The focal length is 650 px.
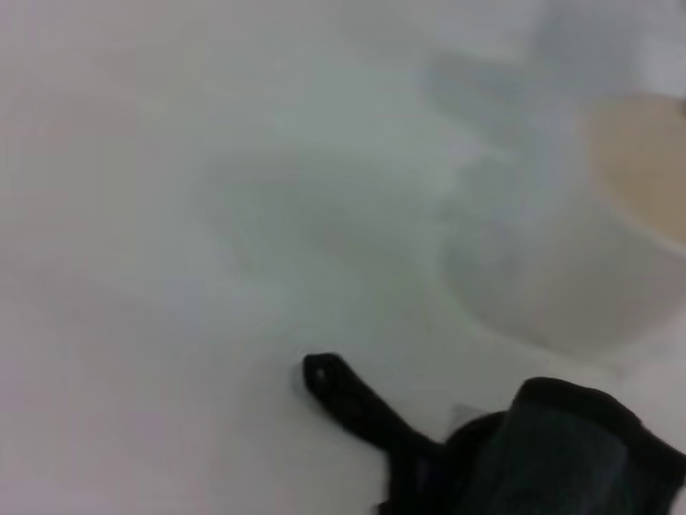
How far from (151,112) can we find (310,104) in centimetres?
7.1

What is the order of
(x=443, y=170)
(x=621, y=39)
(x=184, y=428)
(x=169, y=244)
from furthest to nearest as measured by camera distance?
(x=621, y=39), (x=443, y=170), (x=169, y=244), (x=184, y=428)

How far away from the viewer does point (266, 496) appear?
0.667 feet

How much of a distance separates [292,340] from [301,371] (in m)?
0.012

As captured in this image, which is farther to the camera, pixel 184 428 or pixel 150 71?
pixel 150 71

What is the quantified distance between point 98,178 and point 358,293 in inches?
4.44

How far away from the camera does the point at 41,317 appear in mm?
224

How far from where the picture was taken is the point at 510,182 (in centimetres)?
29.9

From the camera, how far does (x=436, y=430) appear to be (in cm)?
22.5

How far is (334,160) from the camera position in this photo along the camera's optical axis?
11.37 inches

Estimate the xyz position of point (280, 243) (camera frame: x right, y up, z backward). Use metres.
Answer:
(-0.022, 0.007, -0.258)

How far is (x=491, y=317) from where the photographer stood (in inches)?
10.06

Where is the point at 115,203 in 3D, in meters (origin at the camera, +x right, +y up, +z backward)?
(-0.086, 0.022, -0.255)

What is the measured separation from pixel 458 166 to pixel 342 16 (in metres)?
0.112

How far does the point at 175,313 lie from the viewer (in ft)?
0.765

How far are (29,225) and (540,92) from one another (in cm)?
25.0

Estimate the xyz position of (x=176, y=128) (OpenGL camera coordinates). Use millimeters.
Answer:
(-69, 57, -283)

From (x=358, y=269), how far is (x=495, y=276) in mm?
57

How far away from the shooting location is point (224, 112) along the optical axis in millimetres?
293

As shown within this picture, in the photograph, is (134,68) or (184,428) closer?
(184,428)

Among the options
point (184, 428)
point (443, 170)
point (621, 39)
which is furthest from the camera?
point (621, 39)

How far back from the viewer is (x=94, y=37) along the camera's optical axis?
30.6 centimetres

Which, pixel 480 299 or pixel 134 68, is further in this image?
pixel 134 68
